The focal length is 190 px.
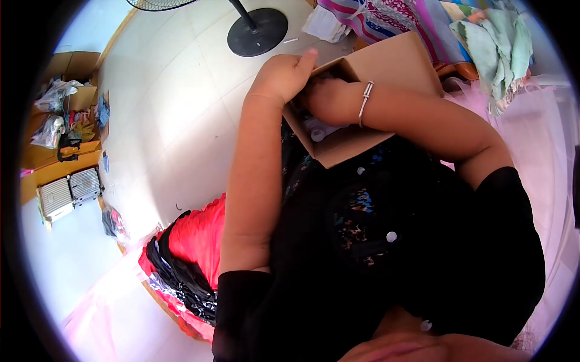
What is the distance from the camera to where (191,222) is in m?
0.710

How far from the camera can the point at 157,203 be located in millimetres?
1238

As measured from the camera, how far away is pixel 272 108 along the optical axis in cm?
21.9

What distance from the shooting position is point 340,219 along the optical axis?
17.1cm

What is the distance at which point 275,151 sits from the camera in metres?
0.231

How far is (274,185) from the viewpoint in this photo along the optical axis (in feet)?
0.759

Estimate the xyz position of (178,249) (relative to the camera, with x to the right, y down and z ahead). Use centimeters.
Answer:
(-61.5, 30.5, 72.1)

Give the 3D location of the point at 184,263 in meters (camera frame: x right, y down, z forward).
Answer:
(-0.581, 0.368, 0.706)

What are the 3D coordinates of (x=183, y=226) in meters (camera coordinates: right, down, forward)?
(-0.565, 0.186, 0.722)

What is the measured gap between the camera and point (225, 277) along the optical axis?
19.8cm

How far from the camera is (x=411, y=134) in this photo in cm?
21.2

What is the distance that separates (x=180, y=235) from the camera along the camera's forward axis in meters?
0.698
